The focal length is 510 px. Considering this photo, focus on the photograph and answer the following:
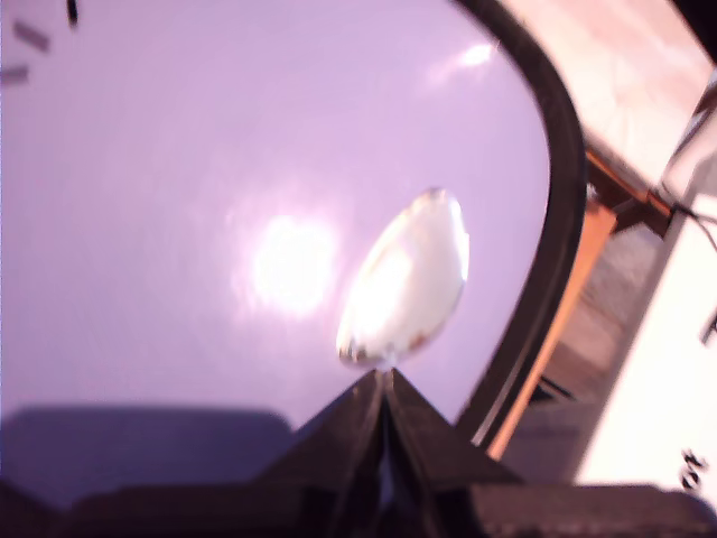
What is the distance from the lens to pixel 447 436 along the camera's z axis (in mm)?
94

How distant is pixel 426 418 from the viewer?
0.10 m

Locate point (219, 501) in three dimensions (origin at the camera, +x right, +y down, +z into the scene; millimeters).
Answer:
(-16, 26, 56)

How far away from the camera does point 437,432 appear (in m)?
0.10

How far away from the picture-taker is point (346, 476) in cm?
8.3

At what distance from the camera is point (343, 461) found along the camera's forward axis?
8.7 centimetres

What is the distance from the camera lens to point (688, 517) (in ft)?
0.17

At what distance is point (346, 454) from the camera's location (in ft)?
0.29

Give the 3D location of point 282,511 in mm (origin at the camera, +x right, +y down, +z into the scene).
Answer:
(-9, 26, 55)

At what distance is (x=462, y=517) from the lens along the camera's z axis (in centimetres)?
5.8

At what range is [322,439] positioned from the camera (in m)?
0.09

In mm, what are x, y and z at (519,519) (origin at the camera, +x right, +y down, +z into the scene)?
(16, 26, 52)
